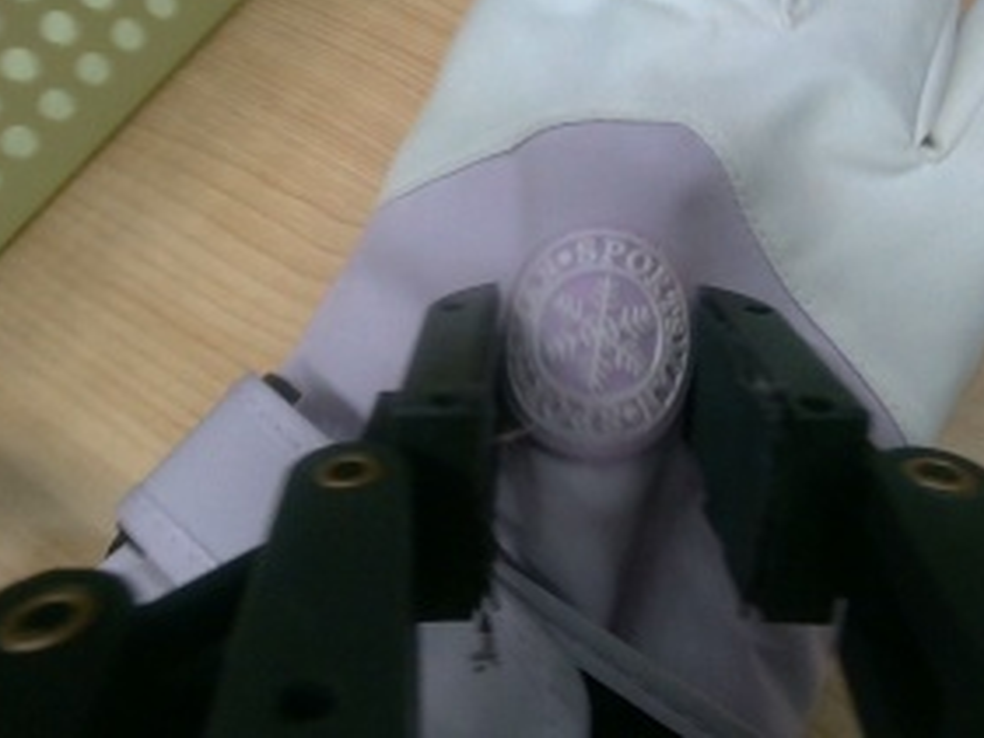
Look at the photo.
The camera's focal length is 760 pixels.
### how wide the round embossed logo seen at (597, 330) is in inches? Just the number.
0.9

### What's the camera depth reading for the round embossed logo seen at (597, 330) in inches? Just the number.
3.6

